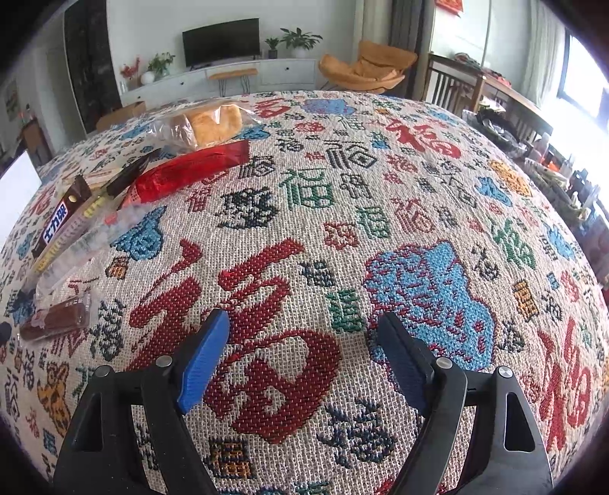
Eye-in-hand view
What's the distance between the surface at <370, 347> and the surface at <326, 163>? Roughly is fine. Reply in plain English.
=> Estimated: 7 inches.
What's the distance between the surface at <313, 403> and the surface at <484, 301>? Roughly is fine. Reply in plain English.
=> Estimated: 5 inches.
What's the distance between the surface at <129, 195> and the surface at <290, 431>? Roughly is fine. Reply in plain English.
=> Estimated: 8 inches.
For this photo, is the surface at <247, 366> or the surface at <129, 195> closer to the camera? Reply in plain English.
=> The surface at <247, 366> is closest.
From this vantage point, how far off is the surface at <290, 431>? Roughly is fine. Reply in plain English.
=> About 3 inches from the camera.
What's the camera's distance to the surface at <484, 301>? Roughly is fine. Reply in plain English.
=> Approximately 5 inches.
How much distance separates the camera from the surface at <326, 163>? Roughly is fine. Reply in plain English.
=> It's about 9 inches away.
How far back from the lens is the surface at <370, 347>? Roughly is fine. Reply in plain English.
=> I'd say 4 inches.
